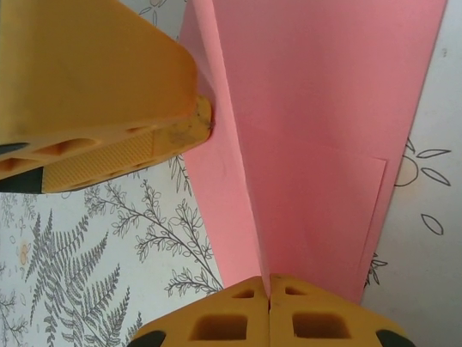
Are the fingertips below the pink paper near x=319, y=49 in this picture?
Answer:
Yes
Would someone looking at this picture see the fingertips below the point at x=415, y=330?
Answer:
No
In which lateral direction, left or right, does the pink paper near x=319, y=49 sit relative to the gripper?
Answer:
Right
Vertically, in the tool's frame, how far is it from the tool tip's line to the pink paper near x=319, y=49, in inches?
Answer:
Up by 2.4 inches
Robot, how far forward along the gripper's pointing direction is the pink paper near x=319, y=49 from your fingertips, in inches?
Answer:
Approximately 1.3 inches
